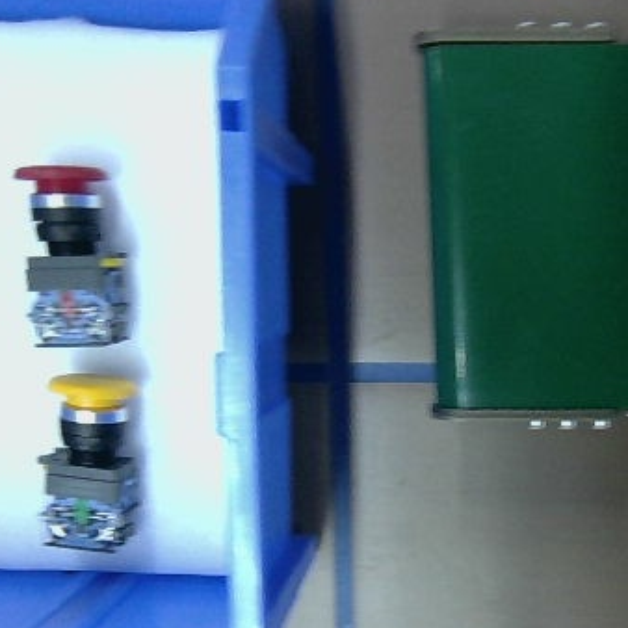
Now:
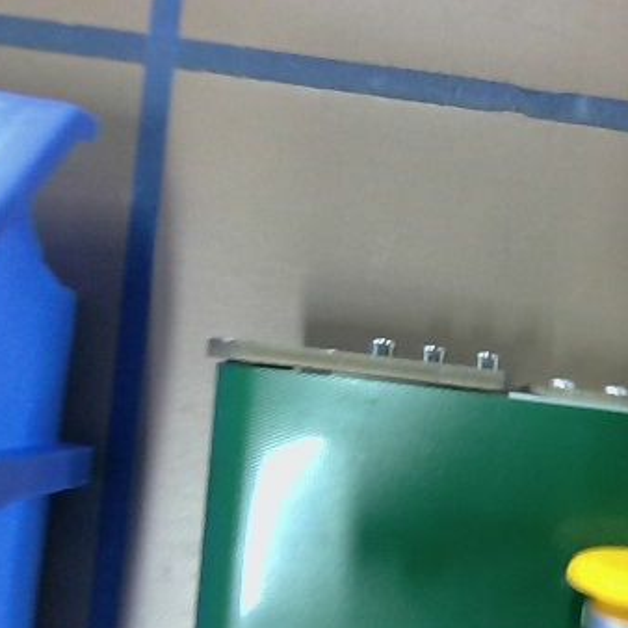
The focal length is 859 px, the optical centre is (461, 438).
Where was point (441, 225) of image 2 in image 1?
out of view
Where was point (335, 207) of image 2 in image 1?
out of view
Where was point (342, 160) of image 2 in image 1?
out of view
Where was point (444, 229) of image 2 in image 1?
out of view
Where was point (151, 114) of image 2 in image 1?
out of view
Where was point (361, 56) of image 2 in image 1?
out of view
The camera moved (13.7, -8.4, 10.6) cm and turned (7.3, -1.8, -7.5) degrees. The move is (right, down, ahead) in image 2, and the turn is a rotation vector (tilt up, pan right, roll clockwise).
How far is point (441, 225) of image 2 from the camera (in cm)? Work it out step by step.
In image 1: out of view, so can't triangulate
Depth: about 31.1 cm
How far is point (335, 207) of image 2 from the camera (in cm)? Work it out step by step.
In image 1: out of view, so can't triangulate
Depth: about 31.1 cm
